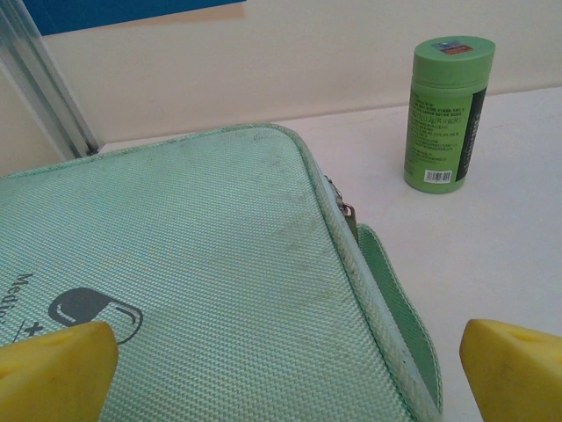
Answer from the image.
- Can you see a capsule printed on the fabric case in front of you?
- Yes, there is one.
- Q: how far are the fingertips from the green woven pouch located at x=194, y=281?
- It measures 54 millimetres.
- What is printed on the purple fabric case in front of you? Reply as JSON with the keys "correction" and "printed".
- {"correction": "The fabric case is pale green, not purple.", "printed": "a capsule picture, a cross and some lettering"}
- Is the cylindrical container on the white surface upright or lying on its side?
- Upright
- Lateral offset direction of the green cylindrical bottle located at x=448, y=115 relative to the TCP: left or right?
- That's right.
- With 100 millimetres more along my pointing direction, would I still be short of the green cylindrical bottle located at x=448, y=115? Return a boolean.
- true
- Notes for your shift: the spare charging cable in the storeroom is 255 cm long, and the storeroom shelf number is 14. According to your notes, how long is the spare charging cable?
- The spare charging cable is 255 cm long.
